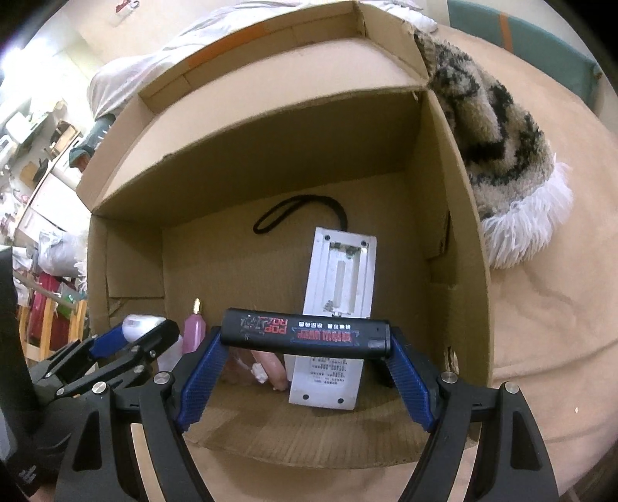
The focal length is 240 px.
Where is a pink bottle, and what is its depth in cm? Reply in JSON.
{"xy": [194, 328], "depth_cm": 20.3}
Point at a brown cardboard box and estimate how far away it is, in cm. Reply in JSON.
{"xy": [251, 128], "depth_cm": 11.1}
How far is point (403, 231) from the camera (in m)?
0.18
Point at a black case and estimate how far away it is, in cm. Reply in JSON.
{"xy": [305, 335], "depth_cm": 10.4}
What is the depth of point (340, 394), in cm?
13.7
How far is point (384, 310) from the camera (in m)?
0.18
